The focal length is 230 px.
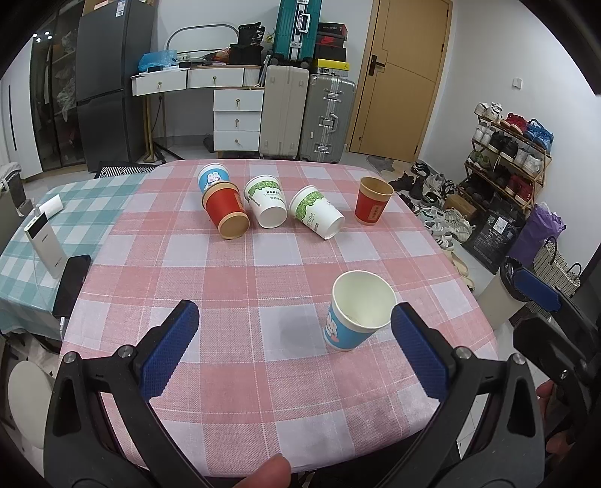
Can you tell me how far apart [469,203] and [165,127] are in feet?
9.003

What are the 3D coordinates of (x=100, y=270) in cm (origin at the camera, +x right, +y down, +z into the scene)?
(-32.6, 5.7, 28.5)

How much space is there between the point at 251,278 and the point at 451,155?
2.529 m

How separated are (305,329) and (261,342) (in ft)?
0.195

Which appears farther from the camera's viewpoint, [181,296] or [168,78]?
[168,78]

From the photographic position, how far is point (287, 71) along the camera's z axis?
51.01 inches

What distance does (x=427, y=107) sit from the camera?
2.036m

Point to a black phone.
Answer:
(71,285)

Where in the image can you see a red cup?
[225,212]

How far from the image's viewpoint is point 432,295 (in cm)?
34.9

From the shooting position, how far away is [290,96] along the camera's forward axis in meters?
1.428

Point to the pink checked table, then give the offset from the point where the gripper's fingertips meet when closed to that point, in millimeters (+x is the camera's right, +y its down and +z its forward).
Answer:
[240,262], offset (-84, 7, 224)

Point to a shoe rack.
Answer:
[507, 150]

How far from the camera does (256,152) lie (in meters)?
1.716

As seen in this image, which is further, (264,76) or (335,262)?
(264,76)

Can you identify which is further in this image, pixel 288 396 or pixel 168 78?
pixel 168 78

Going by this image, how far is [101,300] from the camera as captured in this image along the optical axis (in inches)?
9.73

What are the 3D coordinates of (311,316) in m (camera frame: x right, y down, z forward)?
(0.023, 0.108, 0.299)

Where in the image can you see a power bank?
[43,240]

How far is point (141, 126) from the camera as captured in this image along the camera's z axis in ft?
4.887

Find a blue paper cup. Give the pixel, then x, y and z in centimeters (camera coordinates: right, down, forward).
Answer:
[357,312], at (8.0, 9.6, 27.5)

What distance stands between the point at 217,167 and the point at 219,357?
36.6 centimetres

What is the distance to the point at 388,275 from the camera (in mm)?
375
